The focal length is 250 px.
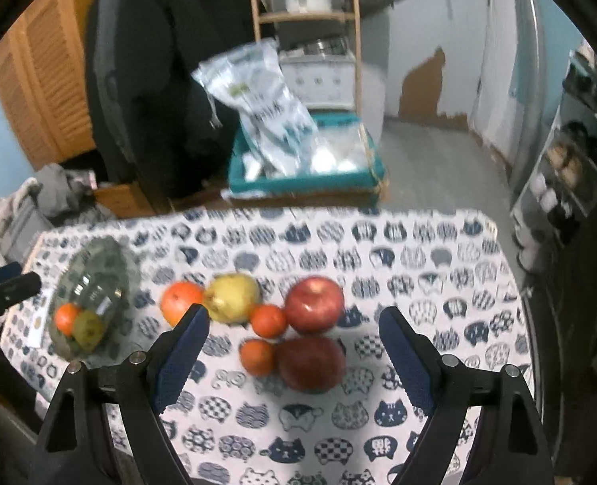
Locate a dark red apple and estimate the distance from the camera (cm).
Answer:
[311, 363], 22.4 cm

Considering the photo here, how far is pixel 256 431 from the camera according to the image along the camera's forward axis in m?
0.217

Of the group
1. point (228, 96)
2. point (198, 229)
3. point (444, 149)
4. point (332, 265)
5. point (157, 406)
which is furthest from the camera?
point (444, 149)

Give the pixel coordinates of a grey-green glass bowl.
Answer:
[98, 281]

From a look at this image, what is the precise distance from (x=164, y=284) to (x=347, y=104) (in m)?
0.683

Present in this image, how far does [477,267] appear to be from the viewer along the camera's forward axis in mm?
314

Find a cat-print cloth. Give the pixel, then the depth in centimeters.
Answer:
(303, 417), 23.0 centimeters

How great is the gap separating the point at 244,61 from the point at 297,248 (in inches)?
17.93

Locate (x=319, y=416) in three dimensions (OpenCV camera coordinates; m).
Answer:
(0.025, 0.199, 0.229)

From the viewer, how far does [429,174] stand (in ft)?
3.510

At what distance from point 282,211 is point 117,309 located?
335 mm

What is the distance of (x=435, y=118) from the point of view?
136.1cm

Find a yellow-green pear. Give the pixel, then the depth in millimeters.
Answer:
(88, 327), 247 millimeters

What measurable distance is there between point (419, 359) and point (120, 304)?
432 millimetres

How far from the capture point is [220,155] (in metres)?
0.664

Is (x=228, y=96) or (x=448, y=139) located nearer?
(x=228, y=96)

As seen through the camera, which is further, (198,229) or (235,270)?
(198,229)

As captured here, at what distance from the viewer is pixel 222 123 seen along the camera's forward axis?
1.869 ft

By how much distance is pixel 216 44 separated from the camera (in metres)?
0.444

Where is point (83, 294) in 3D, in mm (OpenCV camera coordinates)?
(-443, 106, 354)

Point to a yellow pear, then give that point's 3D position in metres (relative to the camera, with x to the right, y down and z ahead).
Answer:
(231, 299), at (-0.075, 0.065, 0.267)

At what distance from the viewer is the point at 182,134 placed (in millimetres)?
603
